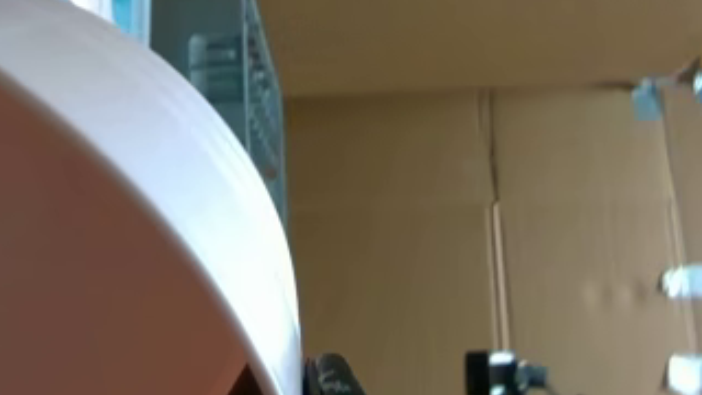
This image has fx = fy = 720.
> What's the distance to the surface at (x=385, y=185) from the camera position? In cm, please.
Estimated at 123.1 centimetres.
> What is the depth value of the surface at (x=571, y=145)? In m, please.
The camera is 1.244 metres from the surface at (x=571, y=145).
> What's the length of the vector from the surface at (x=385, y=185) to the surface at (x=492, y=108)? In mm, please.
Straight line: 232 millimetres.
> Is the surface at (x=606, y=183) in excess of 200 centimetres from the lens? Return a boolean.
false
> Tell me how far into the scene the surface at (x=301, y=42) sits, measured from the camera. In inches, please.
Depth: 38.8 inches.
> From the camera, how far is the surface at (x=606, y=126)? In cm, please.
Roughly 125.0 centimetres from the viewpoint.
